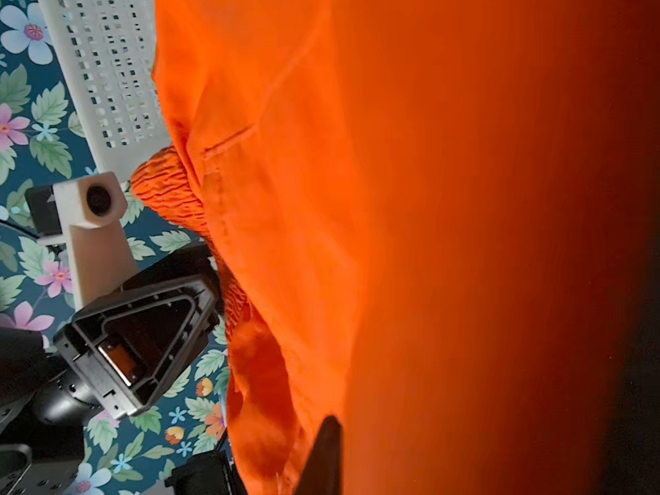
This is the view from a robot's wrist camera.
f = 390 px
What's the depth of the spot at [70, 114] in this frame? around 68.0 centimeters
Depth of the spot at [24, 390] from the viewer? around 27.1 centimeters
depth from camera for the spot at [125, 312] around 23.4 centimeters
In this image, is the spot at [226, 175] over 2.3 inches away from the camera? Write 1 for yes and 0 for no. 1
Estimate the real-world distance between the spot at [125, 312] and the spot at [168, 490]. around 40.4 centimeters
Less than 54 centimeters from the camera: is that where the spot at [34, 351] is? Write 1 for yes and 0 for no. 1
